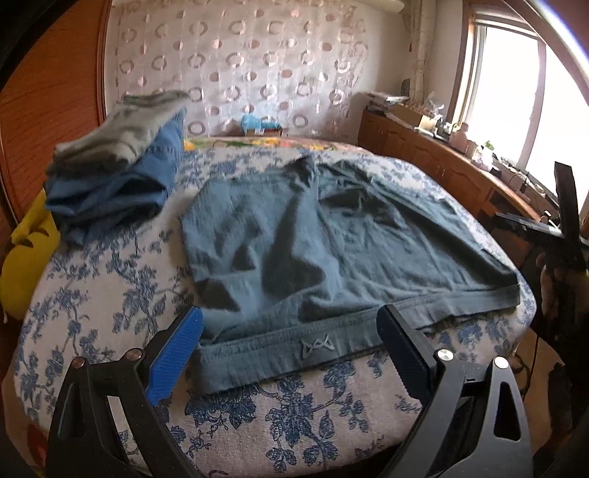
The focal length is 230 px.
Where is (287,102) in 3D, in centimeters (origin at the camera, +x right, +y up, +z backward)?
(-0.4, 133.3, -179.4)

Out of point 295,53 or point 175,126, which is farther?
point 295,53

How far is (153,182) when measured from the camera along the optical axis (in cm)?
20.4

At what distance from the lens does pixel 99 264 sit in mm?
173

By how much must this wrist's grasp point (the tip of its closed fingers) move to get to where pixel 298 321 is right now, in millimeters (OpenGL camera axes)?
(7, -17, -19)

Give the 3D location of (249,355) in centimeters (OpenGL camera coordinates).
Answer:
(-2.4, -6.7, -12.8)

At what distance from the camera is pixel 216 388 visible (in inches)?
4.41

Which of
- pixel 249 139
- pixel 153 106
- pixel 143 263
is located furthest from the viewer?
pixel 249 139

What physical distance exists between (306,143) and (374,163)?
1.039m

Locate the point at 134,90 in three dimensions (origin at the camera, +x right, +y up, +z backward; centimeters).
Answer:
(-135.5, 138.4, -130.0)

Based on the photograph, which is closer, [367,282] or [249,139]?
[367,282]

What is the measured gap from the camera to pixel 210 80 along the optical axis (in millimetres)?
1476

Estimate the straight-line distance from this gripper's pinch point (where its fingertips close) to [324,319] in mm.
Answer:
39

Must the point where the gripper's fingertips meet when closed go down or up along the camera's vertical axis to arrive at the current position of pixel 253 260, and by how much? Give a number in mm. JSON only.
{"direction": "up", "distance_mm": 23}

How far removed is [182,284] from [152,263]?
0.042 metres

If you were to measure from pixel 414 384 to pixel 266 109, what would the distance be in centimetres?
219.4

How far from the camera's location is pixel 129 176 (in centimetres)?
18.3

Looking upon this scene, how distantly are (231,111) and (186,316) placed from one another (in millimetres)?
2111

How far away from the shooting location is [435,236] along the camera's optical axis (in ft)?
0.857

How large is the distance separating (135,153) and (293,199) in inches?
7.55

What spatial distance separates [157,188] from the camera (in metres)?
0.215

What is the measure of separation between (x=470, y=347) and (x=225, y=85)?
216.6cm

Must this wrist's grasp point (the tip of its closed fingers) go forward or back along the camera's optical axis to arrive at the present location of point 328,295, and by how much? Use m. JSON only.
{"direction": "forward", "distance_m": 0.036}

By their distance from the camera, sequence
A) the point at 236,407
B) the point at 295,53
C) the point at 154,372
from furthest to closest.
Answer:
the point at 295,53 → the point at 236,407 → the point at 154,372

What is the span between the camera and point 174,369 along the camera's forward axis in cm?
7.4

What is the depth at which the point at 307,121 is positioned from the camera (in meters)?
1.943

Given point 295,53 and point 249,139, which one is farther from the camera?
point 295,53
